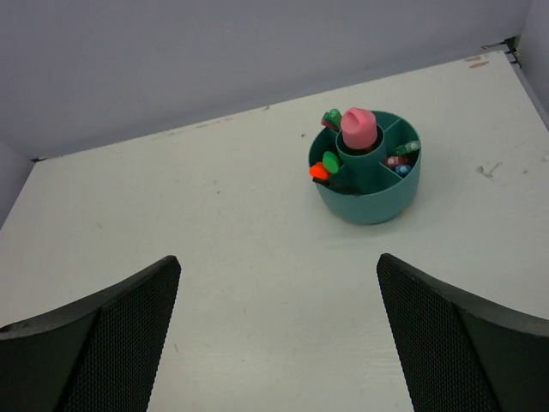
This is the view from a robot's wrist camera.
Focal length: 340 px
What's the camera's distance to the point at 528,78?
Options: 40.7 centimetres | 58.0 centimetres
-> 58.0 centimetres
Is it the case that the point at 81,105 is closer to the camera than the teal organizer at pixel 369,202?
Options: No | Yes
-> No
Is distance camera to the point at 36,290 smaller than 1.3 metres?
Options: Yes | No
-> Yes
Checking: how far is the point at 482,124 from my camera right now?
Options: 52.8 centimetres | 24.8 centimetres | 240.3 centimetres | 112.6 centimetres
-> 52.8 centimetres
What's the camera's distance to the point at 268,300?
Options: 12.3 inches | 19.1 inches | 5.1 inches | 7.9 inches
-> 19.1 inches
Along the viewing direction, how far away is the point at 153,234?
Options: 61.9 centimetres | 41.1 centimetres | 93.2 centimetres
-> 61.9 centimetres
